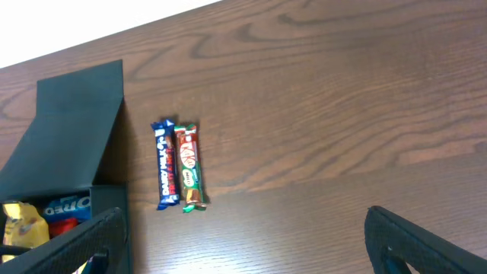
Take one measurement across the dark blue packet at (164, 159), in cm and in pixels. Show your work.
Physical size ≈ 13.8 cm
Opposite edges: (162, 122), (168, 205)
Apparent size = √((168 - 162)² + (205 - 122)²) = 83 px
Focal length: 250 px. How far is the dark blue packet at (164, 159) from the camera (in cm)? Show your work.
Distance from the camera = focal length · physical size / apparent size = 250 · 13.8 / 83 = 41.6 cm
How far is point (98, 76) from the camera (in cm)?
48.3
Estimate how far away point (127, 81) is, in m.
0.469
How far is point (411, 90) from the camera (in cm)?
36.5
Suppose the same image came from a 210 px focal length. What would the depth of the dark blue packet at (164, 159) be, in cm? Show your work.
Distance from the camera = focal length · physical size / apparent size = 210 · 13.8 / 83 = 34.9 cm
